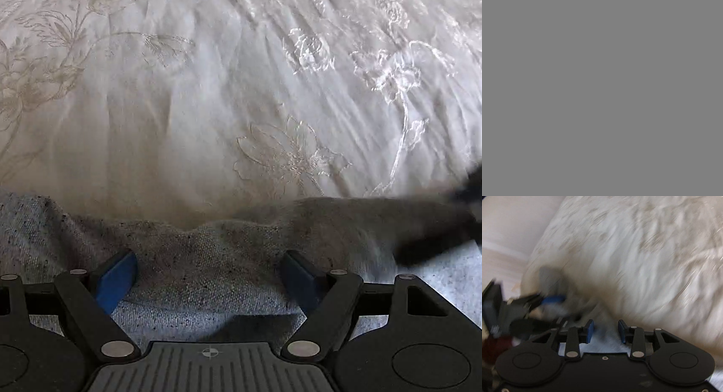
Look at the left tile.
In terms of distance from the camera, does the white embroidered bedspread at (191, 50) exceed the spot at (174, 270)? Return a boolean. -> true
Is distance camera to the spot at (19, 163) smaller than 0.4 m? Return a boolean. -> true
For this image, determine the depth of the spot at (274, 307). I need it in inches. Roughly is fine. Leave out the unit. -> 6
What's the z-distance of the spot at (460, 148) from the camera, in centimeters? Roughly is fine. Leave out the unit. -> 25
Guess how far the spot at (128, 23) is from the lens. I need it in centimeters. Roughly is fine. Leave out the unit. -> 24
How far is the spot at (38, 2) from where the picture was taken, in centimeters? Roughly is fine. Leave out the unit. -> 23
